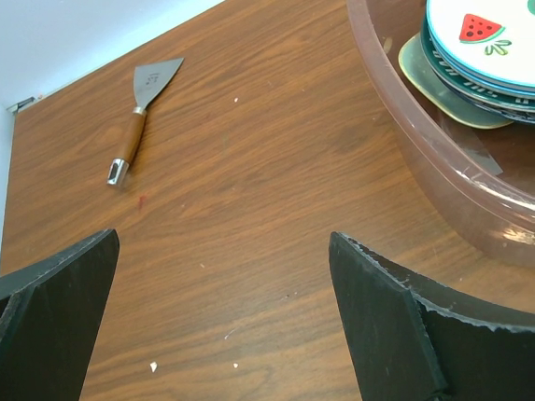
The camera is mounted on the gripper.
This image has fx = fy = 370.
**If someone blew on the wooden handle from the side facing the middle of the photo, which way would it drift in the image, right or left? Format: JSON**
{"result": "left"}

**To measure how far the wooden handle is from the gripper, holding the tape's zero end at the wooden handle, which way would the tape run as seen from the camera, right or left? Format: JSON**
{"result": "right"}

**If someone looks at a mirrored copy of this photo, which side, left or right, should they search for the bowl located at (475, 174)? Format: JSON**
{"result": "left"}

